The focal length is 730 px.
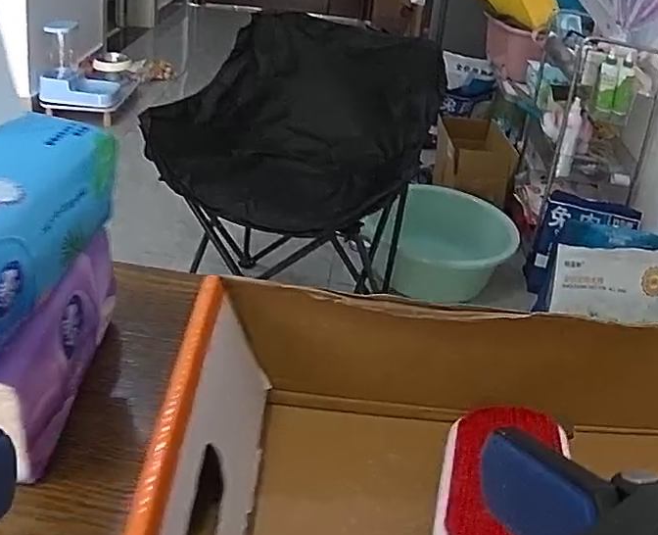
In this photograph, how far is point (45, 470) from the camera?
0.301m

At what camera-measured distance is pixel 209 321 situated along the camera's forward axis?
0.297m

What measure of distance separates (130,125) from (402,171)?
1.457m

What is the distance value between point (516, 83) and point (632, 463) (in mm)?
2162

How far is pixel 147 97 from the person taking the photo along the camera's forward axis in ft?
9.131

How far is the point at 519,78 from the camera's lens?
2.323m

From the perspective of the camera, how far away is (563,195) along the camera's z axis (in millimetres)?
1849

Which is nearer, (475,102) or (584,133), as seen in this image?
(584,133)

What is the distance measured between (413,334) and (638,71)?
164.0 centimetres

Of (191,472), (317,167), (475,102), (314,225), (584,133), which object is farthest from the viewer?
(475,102)

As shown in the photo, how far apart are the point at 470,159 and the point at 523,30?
1.896ft

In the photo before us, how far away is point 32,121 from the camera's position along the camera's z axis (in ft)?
1.048

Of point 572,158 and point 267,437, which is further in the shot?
point 572,158

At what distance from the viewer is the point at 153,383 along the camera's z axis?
0.363m

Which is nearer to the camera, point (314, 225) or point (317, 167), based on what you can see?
point (314, 225)

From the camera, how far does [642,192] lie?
182.7 cm

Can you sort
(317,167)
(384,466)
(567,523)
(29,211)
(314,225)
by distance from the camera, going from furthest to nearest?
1. (317,167)
2. (314,225)
3. (384,466)
4. (29,211)
5. (567,523)

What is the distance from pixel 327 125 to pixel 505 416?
1277 millimetres

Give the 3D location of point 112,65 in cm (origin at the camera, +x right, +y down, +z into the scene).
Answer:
(-85.5, -80.9, 275.4)

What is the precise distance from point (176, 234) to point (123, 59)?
1.262m

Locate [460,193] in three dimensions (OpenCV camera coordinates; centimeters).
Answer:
(36.2, -20.0, 197.9)

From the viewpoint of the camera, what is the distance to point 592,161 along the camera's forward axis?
185.1 cm

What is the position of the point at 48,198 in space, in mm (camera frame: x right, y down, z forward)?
(-114, -28, 283)
